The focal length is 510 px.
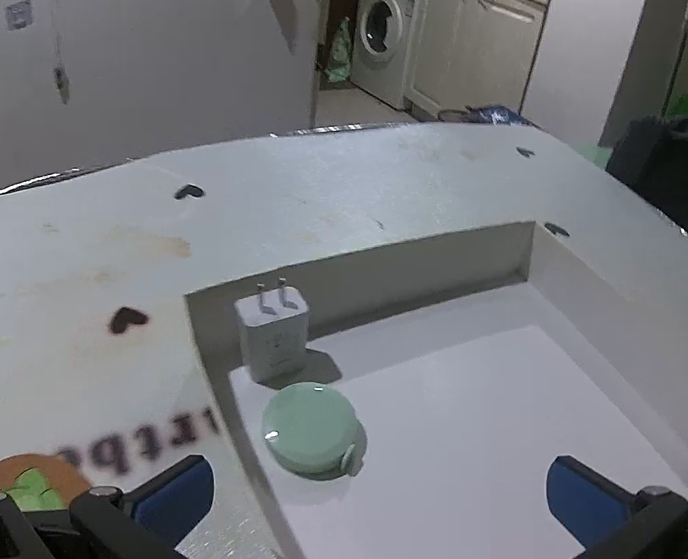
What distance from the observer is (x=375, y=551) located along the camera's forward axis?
212mm

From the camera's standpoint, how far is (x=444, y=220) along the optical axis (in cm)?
45.4

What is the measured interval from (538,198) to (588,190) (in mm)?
98

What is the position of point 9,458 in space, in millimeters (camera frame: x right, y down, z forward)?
(-185, 90, 220)

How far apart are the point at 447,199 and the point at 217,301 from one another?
28.4 centimetres

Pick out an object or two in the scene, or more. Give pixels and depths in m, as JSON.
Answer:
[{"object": "white plug charger", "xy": [272, 339], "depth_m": 0.272}, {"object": "round mint-green case", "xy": [312, 434], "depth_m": 0.247}, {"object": "white shallow box", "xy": [516, 383], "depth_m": 0.304}]

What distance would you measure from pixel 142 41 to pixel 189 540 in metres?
1.010

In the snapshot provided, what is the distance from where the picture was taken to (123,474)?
0.763ft

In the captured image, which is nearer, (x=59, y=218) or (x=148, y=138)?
(x=59, y=218)

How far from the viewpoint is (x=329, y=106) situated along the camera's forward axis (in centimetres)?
274.1

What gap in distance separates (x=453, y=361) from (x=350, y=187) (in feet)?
0.750

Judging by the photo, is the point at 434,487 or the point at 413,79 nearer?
the point at 434,487

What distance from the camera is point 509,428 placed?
0.902 ft

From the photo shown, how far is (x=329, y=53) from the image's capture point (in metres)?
3.084

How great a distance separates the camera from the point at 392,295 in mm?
342

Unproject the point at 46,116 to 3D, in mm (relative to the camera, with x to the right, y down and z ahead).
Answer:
(-636, -366, 912)

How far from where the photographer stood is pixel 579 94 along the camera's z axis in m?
1.629

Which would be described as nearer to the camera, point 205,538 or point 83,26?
point 205,538
